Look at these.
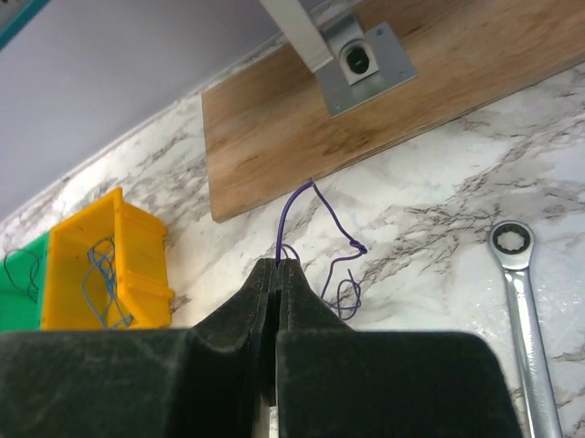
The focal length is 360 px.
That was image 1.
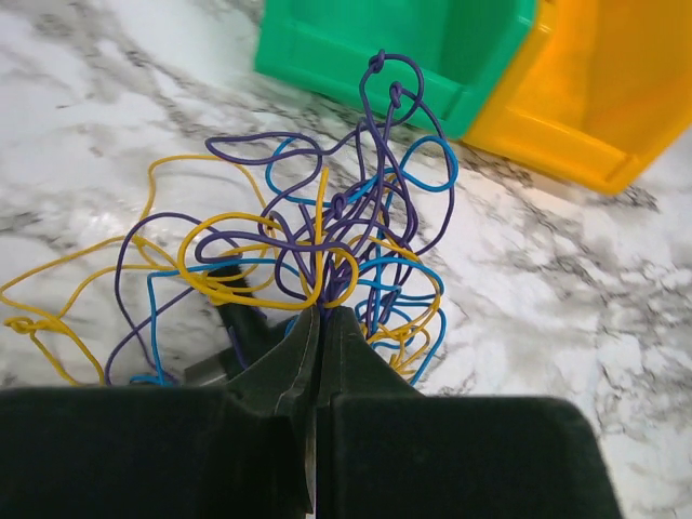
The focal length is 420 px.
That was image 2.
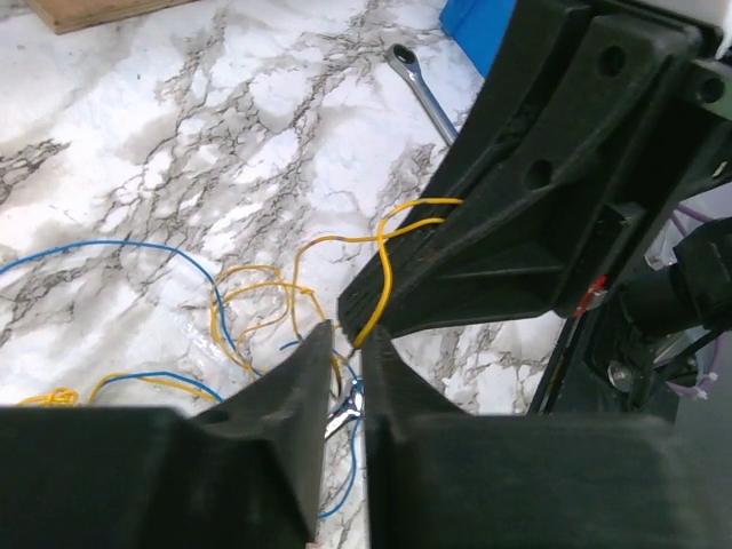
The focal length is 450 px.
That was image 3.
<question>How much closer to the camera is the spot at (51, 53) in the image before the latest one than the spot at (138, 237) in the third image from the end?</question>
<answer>21.0 cm</answer>
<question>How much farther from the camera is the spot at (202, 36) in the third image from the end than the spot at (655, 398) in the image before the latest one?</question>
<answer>20.0 cm</answer>
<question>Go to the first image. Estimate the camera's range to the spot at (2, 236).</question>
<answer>66.7 cm</answer>
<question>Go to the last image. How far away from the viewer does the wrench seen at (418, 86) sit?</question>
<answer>46.1 cm</answer>
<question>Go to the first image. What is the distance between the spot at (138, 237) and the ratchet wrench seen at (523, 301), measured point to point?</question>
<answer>38.4 cm</answer>
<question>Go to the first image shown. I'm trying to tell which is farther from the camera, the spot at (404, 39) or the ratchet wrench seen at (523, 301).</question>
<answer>the spot at (404, 39)</answer>
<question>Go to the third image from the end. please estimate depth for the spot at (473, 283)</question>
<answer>28.8 cm</answer>
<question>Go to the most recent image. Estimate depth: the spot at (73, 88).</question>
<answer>30.6 cm</answer>
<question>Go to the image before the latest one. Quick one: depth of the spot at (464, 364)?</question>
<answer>26.4 cm</answer>
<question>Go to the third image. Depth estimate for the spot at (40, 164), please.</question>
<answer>27.8 cm</answer>
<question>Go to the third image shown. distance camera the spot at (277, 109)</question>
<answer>37.6 cm</answer>
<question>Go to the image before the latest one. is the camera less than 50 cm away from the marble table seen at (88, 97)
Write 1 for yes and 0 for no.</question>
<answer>1</answer>
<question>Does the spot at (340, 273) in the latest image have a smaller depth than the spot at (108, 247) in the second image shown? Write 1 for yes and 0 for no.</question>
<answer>0</answer>
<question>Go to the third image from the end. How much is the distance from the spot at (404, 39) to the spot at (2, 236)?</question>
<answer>76.1 cm</answer>
